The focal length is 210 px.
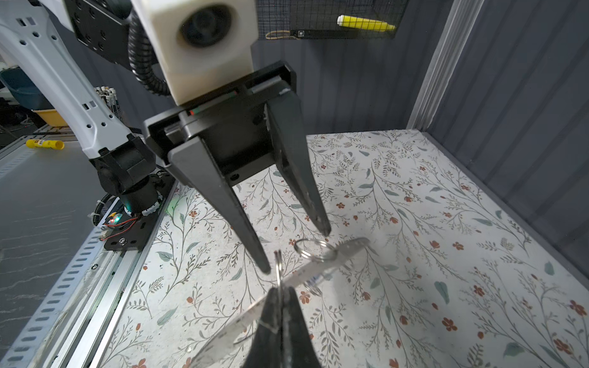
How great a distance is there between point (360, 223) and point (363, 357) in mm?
205

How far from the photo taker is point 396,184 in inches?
20.35

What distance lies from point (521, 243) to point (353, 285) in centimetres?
32.6

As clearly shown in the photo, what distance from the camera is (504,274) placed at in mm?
368

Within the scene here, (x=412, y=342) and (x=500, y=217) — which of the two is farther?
(x=500, y=217)

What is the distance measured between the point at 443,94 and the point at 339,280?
0.62 metres

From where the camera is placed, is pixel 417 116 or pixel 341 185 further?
pixel 417 116

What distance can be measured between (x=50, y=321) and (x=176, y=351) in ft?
0.65

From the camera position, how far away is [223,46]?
0.285 feet

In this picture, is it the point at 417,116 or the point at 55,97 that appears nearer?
the point at 55,97

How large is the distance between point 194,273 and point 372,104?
2.154 feet

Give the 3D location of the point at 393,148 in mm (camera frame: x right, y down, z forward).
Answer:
(279, -97, 625)

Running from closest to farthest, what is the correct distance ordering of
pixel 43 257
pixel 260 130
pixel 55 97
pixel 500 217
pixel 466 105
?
pixel 260 130 → pixel 55 97 → pixel 43 257 → pixel 500 217 → pixel 466 105

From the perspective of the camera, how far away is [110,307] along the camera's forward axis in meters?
0.31

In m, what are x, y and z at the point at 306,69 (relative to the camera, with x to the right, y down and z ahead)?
(0.032, -0.307, 0.601)

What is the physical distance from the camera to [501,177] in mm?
512

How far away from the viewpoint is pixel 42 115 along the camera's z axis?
0.66 meters

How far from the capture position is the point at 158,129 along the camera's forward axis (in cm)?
12.6

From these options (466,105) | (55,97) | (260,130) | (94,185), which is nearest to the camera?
(260,130)

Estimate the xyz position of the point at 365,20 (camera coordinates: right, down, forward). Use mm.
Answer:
(136, -293, 409)

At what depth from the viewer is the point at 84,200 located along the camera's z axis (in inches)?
17.85

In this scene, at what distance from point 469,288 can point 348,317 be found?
0.20 meters

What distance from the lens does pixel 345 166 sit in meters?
0.56
